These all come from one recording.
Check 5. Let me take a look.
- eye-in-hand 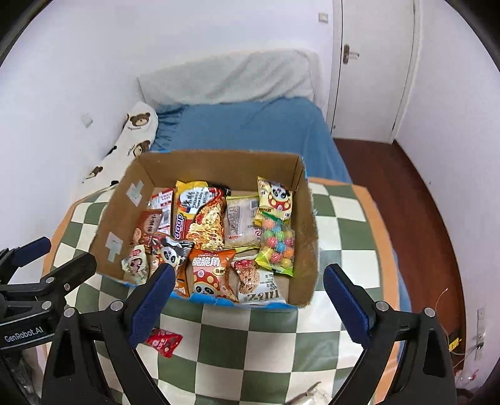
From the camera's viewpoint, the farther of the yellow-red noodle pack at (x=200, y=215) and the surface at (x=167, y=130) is the surface at (x=167, y=130).
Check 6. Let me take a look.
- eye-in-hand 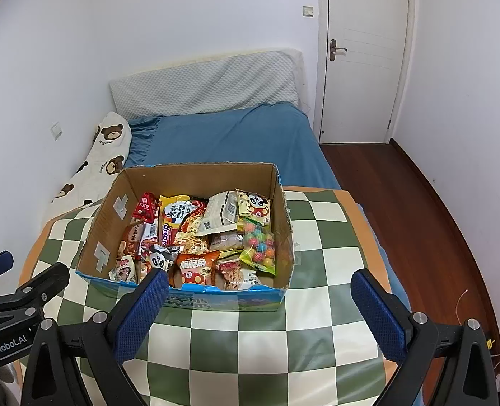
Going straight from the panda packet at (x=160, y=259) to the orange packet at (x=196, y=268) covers 0.07 m.
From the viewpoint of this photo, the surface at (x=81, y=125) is 1.17 m away.
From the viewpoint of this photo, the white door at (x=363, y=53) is 1.38 m away.
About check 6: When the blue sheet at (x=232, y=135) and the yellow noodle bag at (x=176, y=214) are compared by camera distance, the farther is the blue sheet.
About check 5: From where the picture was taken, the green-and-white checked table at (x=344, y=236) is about 0.35 m away.
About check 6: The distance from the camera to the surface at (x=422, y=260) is 1.14 m.
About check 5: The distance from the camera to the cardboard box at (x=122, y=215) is 0.32 m.
